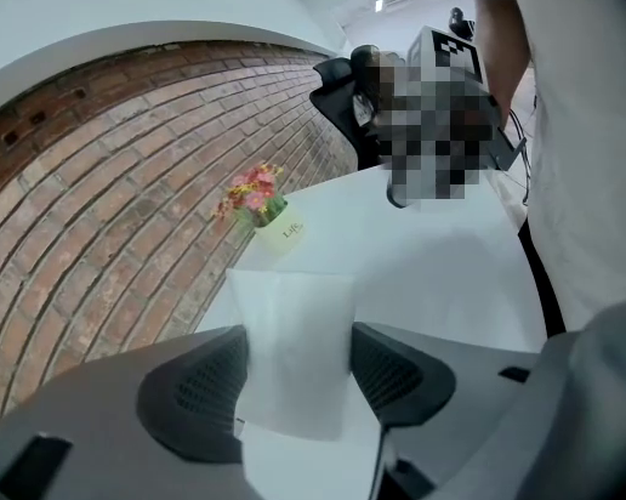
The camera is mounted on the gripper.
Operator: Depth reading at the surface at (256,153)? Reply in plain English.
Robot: Approximately 62.2 cm.
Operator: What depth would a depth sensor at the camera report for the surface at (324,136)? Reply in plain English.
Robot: Around 117.9 cm.
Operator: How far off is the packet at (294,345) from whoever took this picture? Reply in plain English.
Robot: Depth: 8.5 cm.
